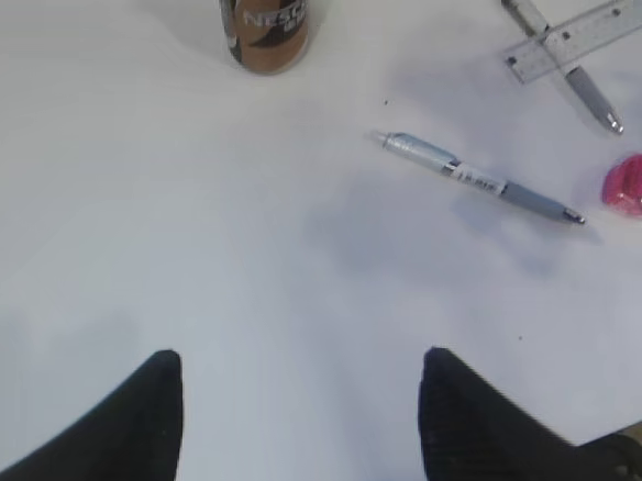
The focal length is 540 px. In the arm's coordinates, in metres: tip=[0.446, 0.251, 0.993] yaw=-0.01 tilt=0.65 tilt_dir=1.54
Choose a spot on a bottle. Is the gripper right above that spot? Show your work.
Bottle: at (266, 30)
Spot straight below the gripper: (291, 396)
Error right in the picture ≈ -0.017 m
Error up in the picture ≈ 0.218 m
Picture right, in the arm's axes = (cos(yaw), sin(yaw)) = (cos(-0.01), sin(-0.01)) = (1.000, -0.010)
Picture up, in the arm's axes = (-sin(yaw), cos(yaw)) = (0.010, 1.000)
Move = error right × picture right + error up × picture up = -0.017 × (1.000, -0.010) + 0.218 × (0.010, 1.000) = (-0.015, 0.218) m
New position = tip + move = (0.446, 0.251) + (-0.015, 0.218) = (0.431, 0.469) m
Distance to move = √((-0.015)² + 0.218²) = 0.219 m
Lined up (within 0.02 m)? 0.219 ≥ 0.02, so no
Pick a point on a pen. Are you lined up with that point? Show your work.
Pen: at (418, 150)
Spot straight below the gripper: (291, 396)
Error right in the picture ≈ 0.084 m
Error up in the picture ≈ 0.159 m
Picture right, in the arm's axes = (cos(yaw), sin(yaw)) = (cos(-0.01), sin(-0.01)) = (1.000, -0.010)
Picture up, in the arm's axes = (-sin(yaw), cos(yaw)) = (0.010, 1.000)
Move = error right × picture right + error up × picture up = 0.084 × (1.000, -0.010) + 0.159 × (0.010, 1.000) = (0.086, 0.158) m
New position = tip + move = (0.446, 0.251) + (0.086, 0.158) = (0.532, 0.409) m
Distance to move = √(0.086² + 0.158²) = 0.180 m
Lined up (within 0.02 m)? 0.180 ≥ 0.02, so no
